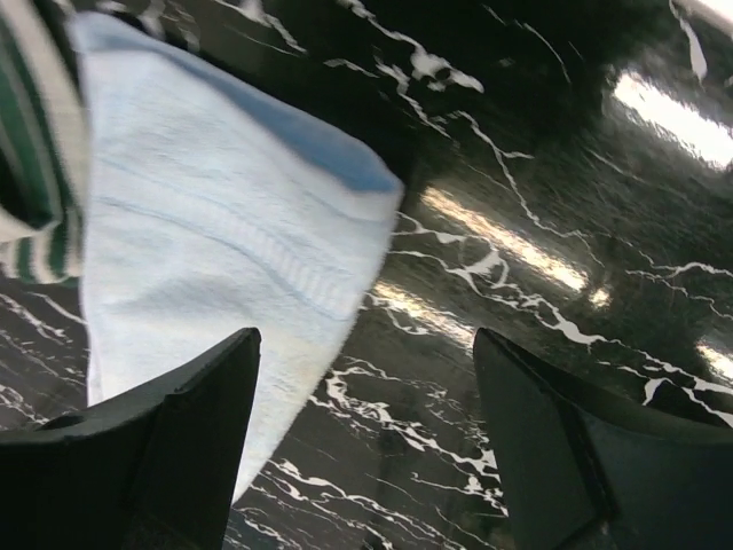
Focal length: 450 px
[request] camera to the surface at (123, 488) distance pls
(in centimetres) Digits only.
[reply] 6.7
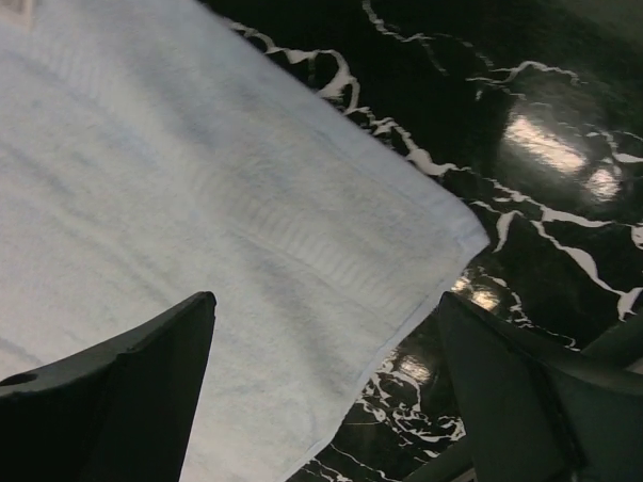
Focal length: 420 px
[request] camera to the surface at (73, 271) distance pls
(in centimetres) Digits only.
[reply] 29.5
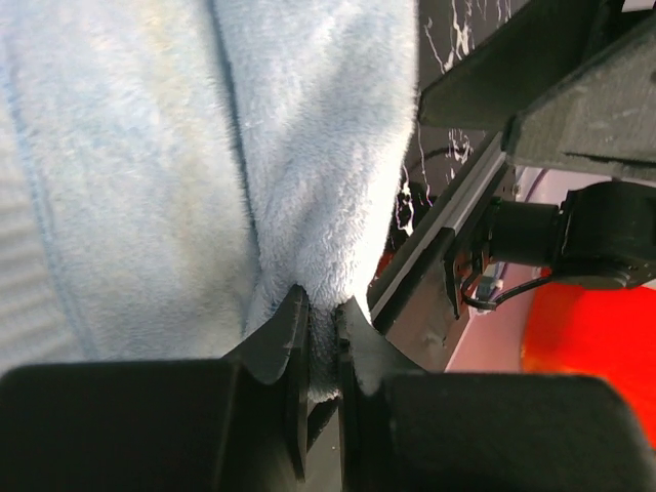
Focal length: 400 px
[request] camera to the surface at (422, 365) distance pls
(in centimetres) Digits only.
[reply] 33.1
